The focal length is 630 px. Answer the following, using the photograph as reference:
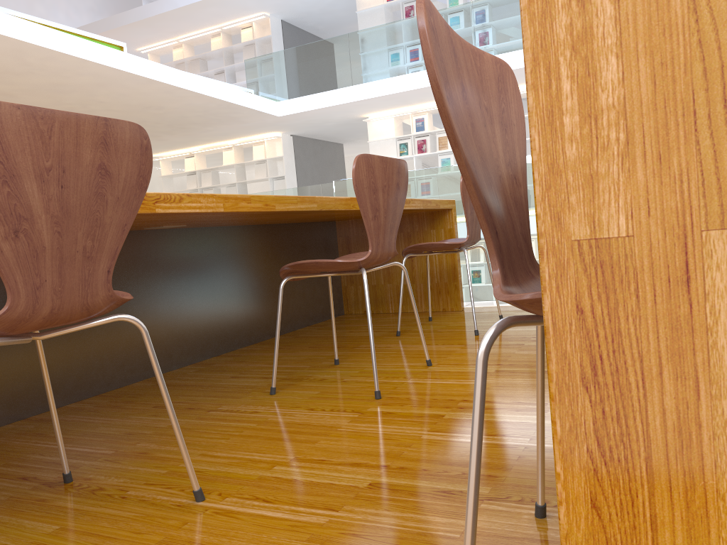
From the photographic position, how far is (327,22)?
37.4 ft

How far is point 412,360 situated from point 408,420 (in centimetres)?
72

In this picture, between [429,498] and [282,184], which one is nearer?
[429,498]

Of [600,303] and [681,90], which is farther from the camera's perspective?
[600,303]

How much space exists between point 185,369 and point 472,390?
1.23 meters

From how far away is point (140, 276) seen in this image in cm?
235

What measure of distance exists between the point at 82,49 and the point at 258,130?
399 centimetres

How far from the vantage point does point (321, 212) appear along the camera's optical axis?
228cm

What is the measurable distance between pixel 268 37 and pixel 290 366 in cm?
964

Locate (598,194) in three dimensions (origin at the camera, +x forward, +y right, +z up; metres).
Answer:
(0.26, 0.10, 0.03)

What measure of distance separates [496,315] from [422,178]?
917 millimetres

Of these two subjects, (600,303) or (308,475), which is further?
(308,475)

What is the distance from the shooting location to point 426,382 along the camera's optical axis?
1.91m

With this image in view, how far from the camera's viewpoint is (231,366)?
2.45 m

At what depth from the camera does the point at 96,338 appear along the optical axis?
2163 millimetres

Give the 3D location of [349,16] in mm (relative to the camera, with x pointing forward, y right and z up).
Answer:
(11223, -247, 4562)

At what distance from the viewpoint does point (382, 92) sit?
8658 millimetres

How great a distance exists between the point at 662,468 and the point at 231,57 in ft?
40.0

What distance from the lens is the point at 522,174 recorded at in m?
0.86

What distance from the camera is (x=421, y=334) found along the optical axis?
212cm

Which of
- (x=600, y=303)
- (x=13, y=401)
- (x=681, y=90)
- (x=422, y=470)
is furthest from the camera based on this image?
(x=13, y=401)

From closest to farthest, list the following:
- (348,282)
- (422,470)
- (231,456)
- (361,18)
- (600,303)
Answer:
(600,303) → (422,470) → (231,456) → (348,282) → (361,18)

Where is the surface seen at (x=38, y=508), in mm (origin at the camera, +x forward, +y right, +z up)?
(1205, -622, -452)
